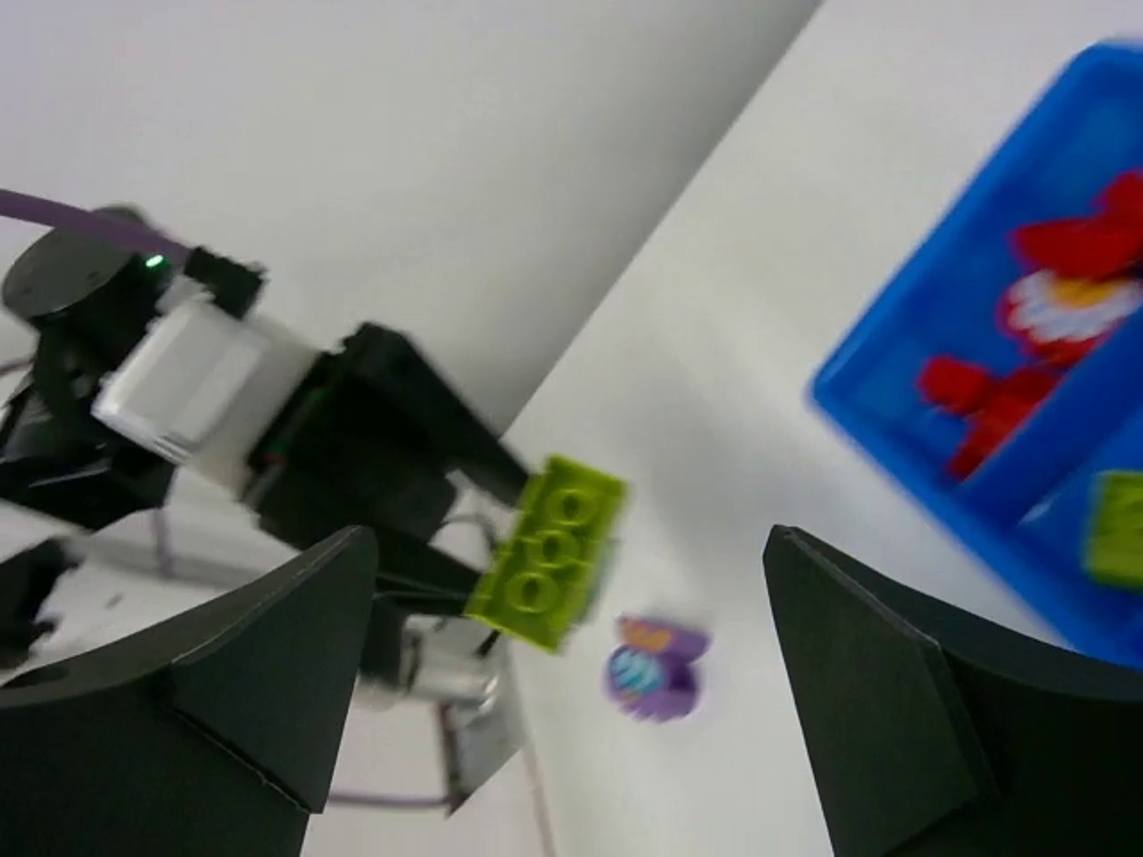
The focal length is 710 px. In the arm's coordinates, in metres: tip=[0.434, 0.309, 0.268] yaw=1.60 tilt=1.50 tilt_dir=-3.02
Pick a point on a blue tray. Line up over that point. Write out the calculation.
Blue tray: pixel (1022, 509)
Spot straight below the gripper: (1078, 719)
Gap right in the image ≈ 0.016 m (as if seen from straight overhead; perspective puts the point's pixel left of the landing spot)
Gap up in the image ≈ 0.088 m
Image right, in the arm's axes = (cos(yaw), sin(yaw)) = (cos(1.60), sin(1.60)) = (-0.029, 1.000)
Image up, in the arm's axes = (-sin(yaw), cos(yaw)) = (-1.000, -0.029)
Move = gap right × image right + gap up × image up = 0.016 × (-0.029, 1.000) + 0.088 × (-1.000, -0.029) = (-0.088, 0.013) m
New position = tip + move = (0.434, 0.309) + (-0.088, 0.013) = (0.346, 0.322) m
Length of the move = √((-0.088)² + 0.013²) = 0.089 m
Lined up to begin with (within 0.02 m)? 0.089 ≥ 0.02, so no
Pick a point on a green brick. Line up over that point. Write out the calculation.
Green brick: pixel (533, 597)
Spot straight below the gripper: (1078, 719)
Gap right in the image ≈ -0.079 m
Gap up in the image ≈ 0.023 m
Image right, in the arm's axes = (cos(yaw), sin(yaw)) = (cos(1.60), sin(1.60)) = (-0.029, 1.000)
Image up, in the arm's axes = (-sin(yaw), cos(yaw)) = (-1.000, -0.029)
Move = gap right × image right + gap up × image up = -0.079 × (-0.029, 1.000) + 0.023 × (-1.000, -0.029) = (-0.021, -0.080) m
New position = tip + move = (0.434, 0.309) + (-0.021, -0.080) = (0.413, 0.229) m
Length of the move = √((-0.021)² + (-0.080)²) = 0.083 m
Lined up to begin with (within 0.02 m)? 0.083 ≥ 0.02, so no
